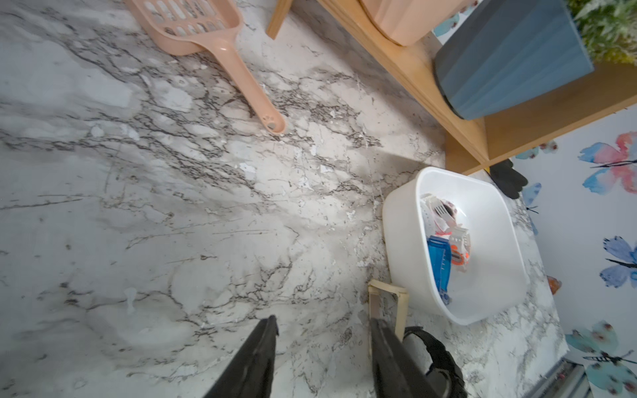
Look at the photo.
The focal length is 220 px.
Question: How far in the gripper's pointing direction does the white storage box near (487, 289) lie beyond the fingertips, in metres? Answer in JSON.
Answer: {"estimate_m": 0.186}

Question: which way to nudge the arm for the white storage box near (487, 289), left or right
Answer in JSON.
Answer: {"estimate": "right"}

